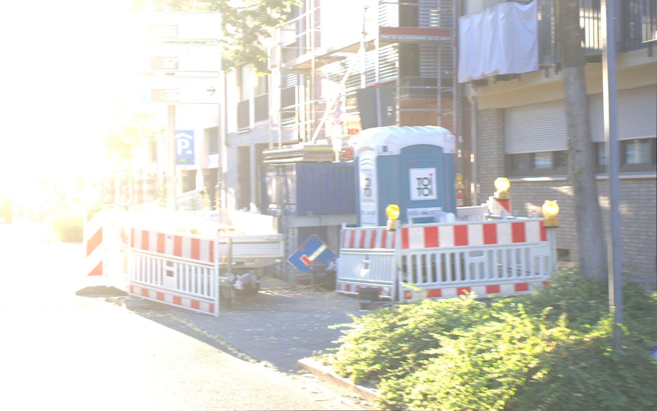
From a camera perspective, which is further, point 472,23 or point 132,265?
point 472,23

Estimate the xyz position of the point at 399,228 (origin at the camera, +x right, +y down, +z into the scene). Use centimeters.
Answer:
(99, 36, 1580)

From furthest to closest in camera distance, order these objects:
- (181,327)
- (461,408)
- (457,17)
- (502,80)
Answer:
1. (457,17)
2. (502,80)
3. (181,327)
4. (461,408)

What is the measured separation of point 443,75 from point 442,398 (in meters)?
16.1

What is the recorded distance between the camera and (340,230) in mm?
18225

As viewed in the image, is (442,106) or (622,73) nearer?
(622,73)

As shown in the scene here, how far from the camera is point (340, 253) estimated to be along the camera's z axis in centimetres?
1800

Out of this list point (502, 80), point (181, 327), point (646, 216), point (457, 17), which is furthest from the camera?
point (457, 17)

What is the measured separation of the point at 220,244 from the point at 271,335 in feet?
6.54

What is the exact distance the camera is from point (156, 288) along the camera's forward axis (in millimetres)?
14980

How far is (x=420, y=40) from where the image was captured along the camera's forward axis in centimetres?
2263

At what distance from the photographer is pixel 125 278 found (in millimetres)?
17073

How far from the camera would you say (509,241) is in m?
14.6

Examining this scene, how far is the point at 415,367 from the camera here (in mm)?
8506

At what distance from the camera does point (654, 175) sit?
17464 mm

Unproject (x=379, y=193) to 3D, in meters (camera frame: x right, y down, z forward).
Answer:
(0.75, -0.11, 16.35)

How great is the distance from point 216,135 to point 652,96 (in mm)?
29081

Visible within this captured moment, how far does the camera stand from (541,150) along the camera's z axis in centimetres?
2090

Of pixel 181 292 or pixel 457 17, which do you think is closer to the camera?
pixel 181 292

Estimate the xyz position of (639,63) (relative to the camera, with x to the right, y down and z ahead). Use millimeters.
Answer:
(4581, -1996, 17157)

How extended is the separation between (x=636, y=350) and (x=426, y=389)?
1447 mm

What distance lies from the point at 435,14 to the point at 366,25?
1.38m

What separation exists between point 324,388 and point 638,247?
32.6 feet
